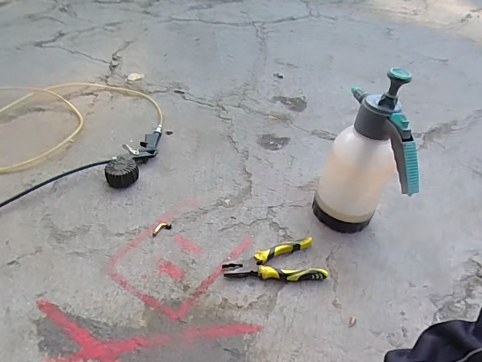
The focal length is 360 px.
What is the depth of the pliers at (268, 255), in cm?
68.6
